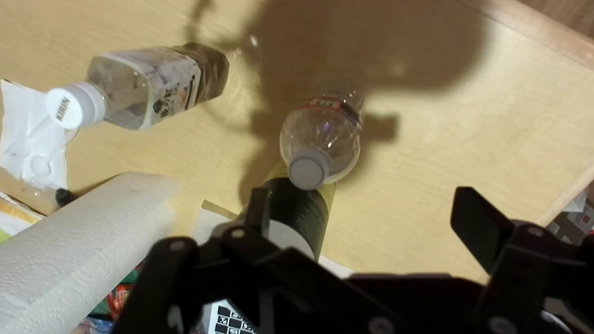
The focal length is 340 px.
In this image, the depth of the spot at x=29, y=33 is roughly 46.1 cm.
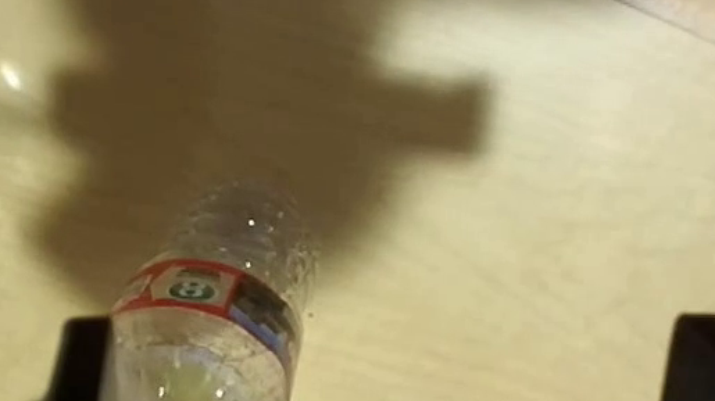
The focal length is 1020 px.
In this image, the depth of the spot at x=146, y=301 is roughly 31.2 cm.
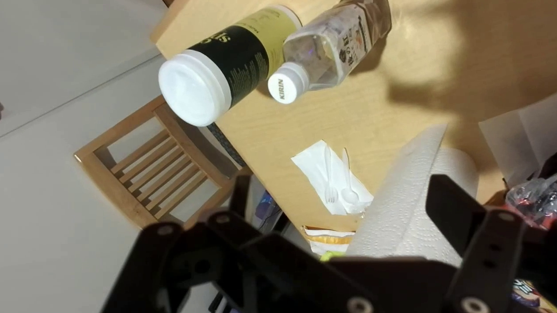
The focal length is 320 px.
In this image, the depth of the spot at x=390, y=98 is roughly 47.2 cm.
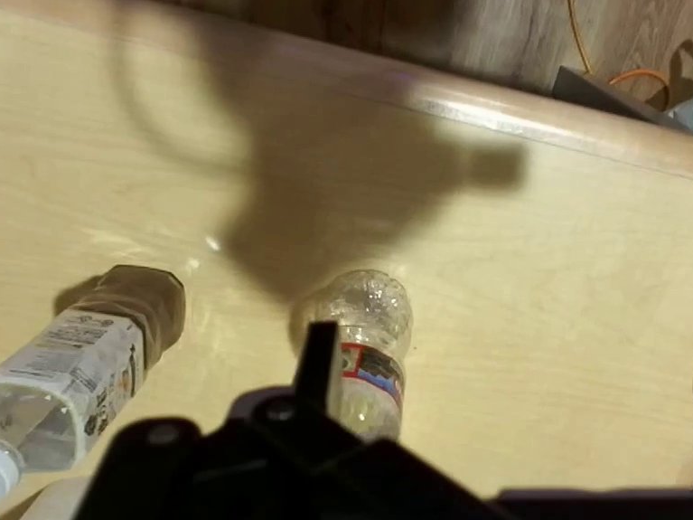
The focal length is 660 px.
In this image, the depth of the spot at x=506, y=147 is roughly 44.7 cm.
